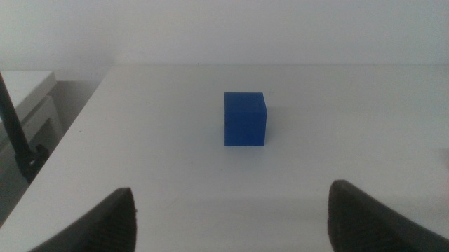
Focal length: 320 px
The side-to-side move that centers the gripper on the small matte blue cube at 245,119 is 2 cm to the right.
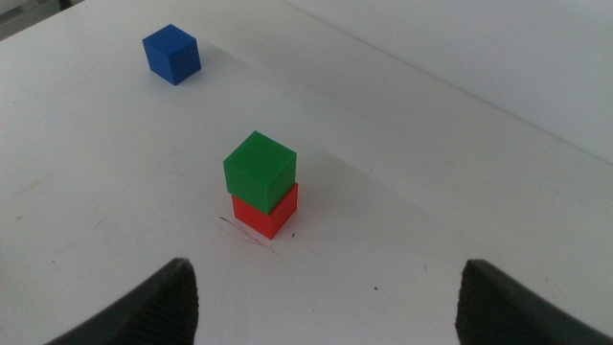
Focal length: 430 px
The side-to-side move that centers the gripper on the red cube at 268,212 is 5 cm to the left.
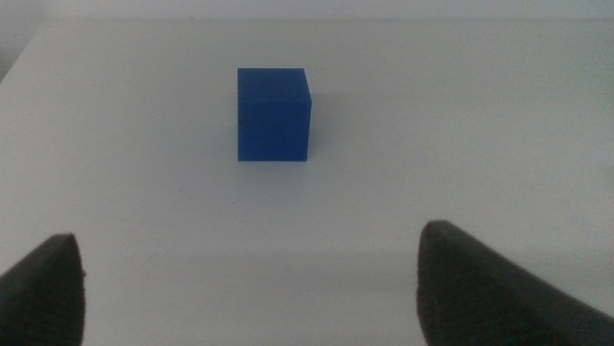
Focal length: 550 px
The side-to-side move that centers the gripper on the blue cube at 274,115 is 2 cm to the right.
